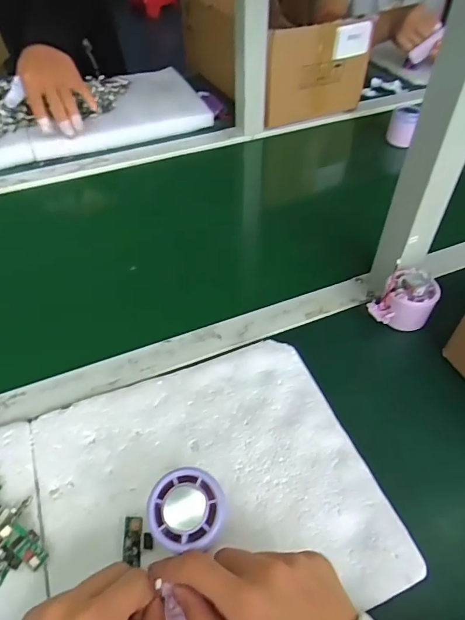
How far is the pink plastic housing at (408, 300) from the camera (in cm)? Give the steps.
Opposite edges: (425, 271), (383, 324)
Actual size: about 7.7 cm
Size in pixels = sqrt((425 - 383)^2 + (324 - 271)^2) = 68 px
Focal length: about 440 px
Depth = focal length * actual size / size in pixels = 440 * 7.7 / 68 = 49.8 cm
